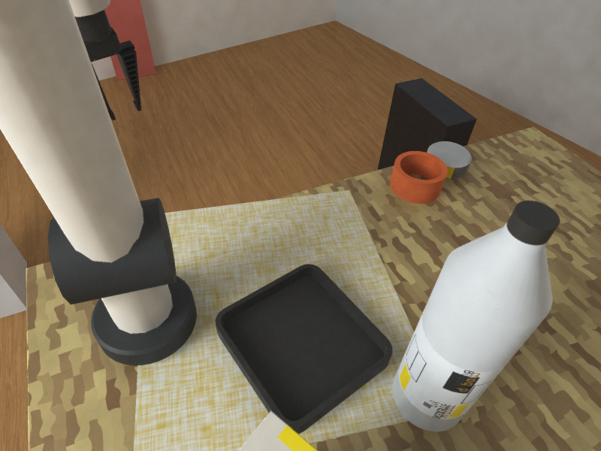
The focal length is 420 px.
the tray at (303, 345)/the surface at (378, 258) farther from lens ... The surface at (378, 258)
the can at (452, 158)/the surface at (116, 283) farther from lens ... The can at (452, 158)
the surface at (500, 376)/the bottle at (476, 319) farther from lens ... The surface at (500, 376)
the surface at (64, 81)/the surface at (115, 349) farther from lens ... The surface at (115, 349)
the surface at (536, 290)/the surface at (420, 407) farther from lens ... The surface at (420, 407)
straight-line distance the can at (452, 158) to the bottle at (476, 319) ... 0.543 m
